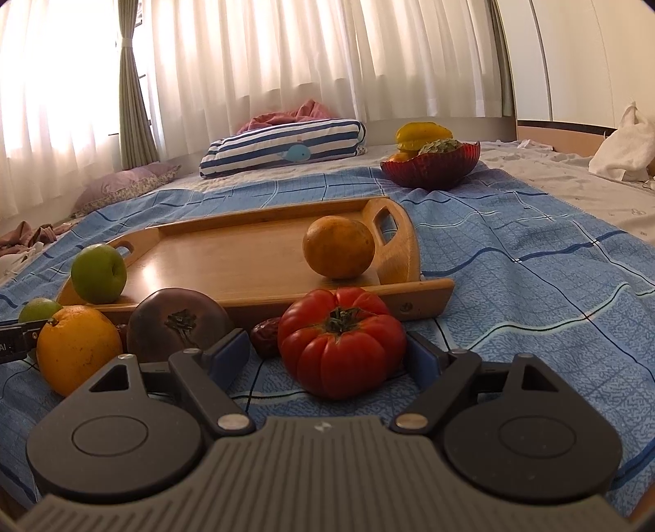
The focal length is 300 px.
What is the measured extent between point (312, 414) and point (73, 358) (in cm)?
14.0

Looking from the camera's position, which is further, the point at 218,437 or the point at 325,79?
the point at 325,79

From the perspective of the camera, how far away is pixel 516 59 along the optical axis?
1076 mm

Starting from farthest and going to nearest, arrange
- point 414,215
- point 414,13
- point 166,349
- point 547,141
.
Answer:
point 414,13, point 547,141, point 414,215, point 166,349

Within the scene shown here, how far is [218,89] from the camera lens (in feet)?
5.060

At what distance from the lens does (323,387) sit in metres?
0.127

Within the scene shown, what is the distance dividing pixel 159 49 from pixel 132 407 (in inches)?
85.45

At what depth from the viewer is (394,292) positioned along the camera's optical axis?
180 millimetres

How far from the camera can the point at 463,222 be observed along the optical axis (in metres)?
0.331

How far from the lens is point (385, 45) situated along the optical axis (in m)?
1.393

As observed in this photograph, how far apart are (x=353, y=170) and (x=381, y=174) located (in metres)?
0.065

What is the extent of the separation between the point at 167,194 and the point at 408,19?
161.7 centimetres

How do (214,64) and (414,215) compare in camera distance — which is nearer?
(414,215)

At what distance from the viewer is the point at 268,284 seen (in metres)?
0.250

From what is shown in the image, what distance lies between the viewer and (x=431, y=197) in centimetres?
46.7

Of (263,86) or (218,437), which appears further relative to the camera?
(263,86)

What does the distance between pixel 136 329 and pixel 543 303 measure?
0.833 ft

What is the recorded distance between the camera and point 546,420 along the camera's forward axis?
0.047 metres

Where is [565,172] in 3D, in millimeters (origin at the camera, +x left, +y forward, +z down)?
(-581, 543, -211)

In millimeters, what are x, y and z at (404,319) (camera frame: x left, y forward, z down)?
(-51, 186, 37)

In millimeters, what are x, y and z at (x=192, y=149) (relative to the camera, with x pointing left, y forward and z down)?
(821, 1692, -689)

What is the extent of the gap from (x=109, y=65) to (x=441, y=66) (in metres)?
2.024

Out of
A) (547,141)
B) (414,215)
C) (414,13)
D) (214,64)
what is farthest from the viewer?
(214,64)
